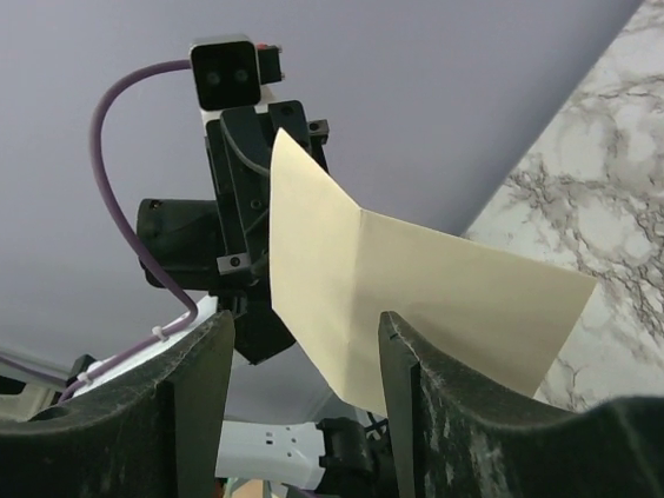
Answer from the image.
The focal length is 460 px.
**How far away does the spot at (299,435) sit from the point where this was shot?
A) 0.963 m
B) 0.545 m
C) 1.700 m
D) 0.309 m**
B

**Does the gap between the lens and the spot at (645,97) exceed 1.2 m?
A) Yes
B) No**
B

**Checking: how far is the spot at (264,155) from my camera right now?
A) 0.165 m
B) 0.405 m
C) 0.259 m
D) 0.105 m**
C

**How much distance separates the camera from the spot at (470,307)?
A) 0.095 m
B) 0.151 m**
B

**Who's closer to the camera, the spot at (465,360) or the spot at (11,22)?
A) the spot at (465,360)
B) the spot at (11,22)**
A

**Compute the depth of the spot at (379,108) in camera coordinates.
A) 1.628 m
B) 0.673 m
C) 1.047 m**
B

